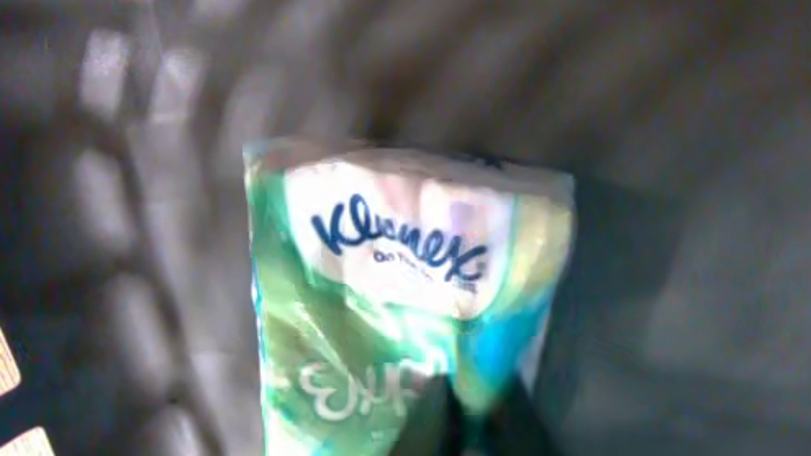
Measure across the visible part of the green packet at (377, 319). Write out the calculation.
True size ≈ 5.3 cm
Edges: (258, 324), (548, 313)
Size in pixels = √((548 − 258)² + (324 − 313)²) = 290 px
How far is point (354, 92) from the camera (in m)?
0.104
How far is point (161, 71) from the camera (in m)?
0.110
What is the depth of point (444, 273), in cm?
8.6
